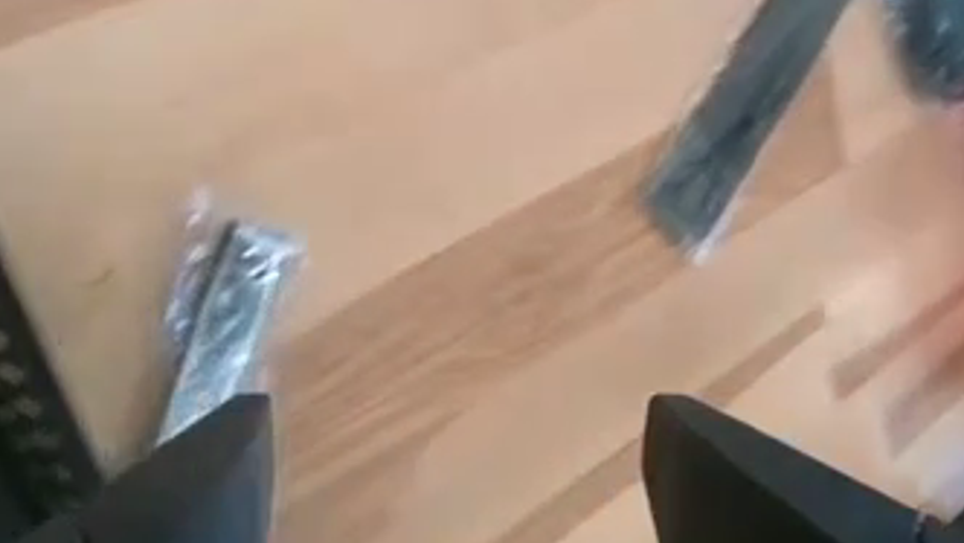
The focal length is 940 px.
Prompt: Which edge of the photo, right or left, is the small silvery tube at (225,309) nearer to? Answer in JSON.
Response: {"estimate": "left"}

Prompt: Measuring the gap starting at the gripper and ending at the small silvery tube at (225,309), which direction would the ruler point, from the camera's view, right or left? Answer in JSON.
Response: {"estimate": "left"}

